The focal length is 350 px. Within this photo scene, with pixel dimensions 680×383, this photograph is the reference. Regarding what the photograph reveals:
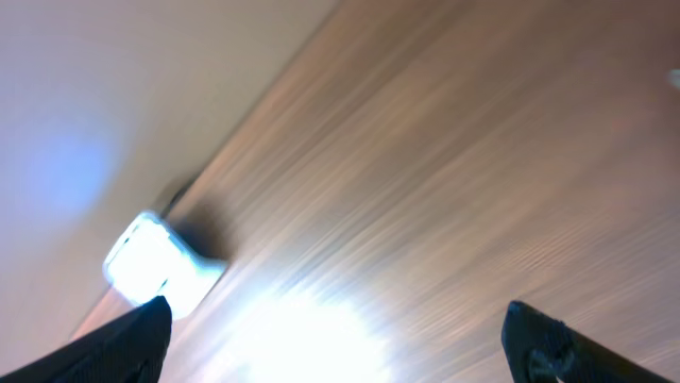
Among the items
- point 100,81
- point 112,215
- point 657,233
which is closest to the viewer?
point 657,233

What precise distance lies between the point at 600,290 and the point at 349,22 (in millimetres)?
383

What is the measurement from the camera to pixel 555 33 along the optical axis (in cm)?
32.0

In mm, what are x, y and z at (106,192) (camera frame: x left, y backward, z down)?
(300, -445, 2)

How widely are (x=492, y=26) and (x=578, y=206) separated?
19.4cm

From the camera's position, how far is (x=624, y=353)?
278 mm

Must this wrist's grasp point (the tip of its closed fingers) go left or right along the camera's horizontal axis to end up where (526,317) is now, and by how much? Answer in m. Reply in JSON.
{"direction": "right", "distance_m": 0.047}

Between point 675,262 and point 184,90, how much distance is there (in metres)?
0.497

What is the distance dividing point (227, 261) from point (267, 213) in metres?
0.094

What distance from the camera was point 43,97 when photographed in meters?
0.315

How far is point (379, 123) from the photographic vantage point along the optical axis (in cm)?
39.4

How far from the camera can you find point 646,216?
0.914ft

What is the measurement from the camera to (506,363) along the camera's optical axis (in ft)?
1.035

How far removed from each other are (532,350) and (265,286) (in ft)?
1.321

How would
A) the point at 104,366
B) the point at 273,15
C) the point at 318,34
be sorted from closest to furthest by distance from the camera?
1. the point at 104,366
2. the point at 273,15
3. the point at 318,34

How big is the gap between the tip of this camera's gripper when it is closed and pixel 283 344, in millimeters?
374

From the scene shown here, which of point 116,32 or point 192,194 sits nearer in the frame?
point 116,32

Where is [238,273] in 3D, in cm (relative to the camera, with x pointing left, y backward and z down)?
(13.4, -47.0, 11.4)

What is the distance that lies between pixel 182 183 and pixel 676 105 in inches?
22.43

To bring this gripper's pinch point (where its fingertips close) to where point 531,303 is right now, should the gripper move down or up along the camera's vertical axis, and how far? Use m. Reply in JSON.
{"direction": "down", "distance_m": 0.068}

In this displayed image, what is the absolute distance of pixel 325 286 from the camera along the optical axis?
40.8 centimetres

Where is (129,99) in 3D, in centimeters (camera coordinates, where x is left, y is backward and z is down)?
(22.4, -36.9, -9.8)

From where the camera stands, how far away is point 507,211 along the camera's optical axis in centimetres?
32.6

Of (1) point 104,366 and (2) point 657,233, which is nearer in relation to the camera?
(1) point 104,366

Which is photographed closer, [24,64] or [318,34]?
[24,64]

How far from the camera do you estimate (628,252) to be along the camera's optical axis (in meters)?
0.282

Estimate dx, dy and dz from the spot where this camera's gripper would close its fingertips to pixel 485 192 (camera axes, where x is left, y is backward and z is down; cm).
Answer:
(-14.5, -24.2, -3.3)
